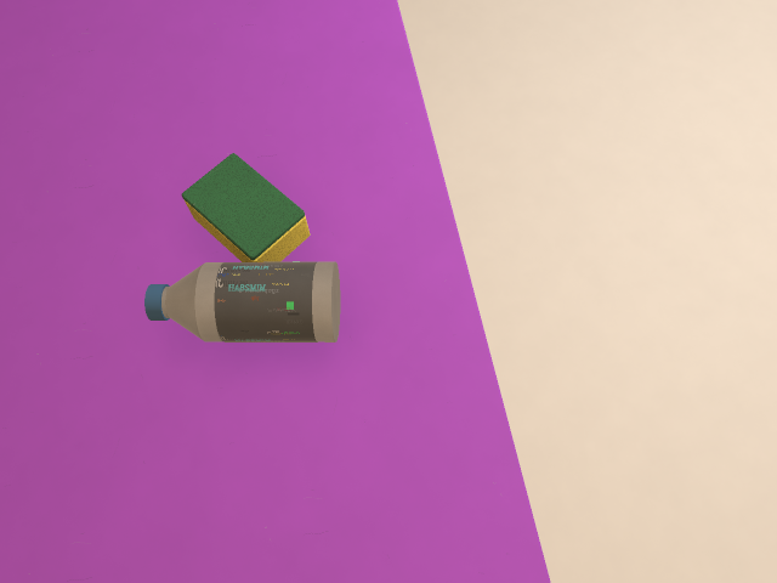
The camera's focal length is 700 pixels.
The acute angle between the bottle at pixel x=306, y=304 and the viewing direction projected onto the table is 85°.
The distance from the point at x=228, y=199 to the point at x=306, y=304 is 5 inches.
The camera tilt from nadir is 26°.
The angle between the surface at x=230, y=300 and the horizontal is 23°.
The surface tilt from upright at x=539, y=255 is 90°.
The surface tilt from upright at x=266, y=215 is 90°.
